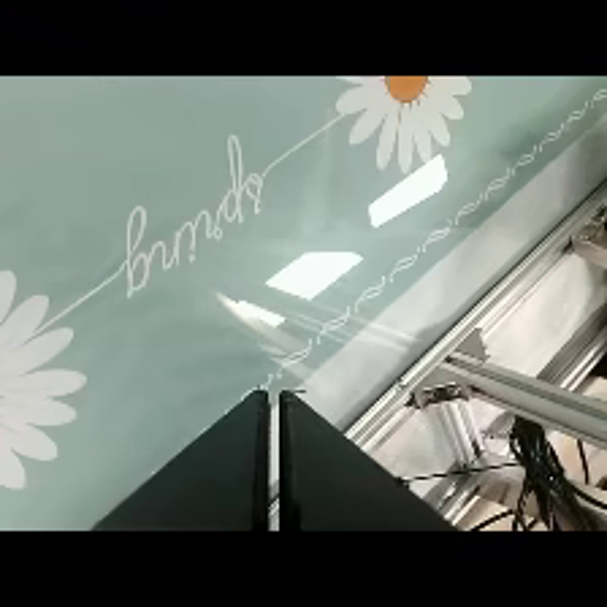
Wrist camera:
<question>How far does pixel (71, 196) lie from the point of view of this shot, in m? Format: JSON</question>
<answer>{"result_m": 0.303}</answer>
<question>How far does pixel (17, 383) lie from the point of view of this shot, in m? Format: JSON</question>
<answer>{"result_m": 0.309}</answer>
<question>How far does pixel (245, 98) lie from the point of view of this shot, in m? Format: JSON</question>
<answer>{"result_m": 0.343}</answer>
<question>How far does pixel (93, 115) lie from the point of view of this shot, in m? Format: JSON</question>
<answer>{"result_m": 0.299}</answer>
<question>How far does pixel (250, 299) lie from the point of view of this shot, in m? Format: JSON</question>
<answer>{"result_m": 0.377}</answer>
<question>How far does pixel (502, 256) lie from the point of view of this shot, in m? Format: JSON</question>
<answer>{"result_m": 0.508}</answer>
